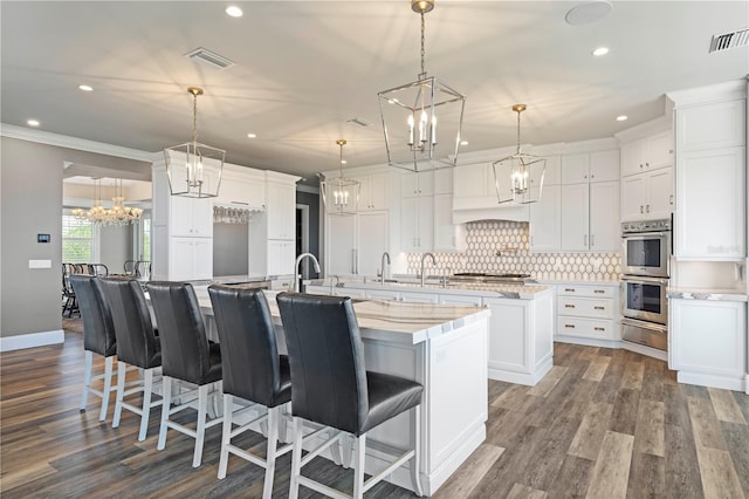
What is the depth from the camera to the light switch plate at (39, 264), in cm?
556.2
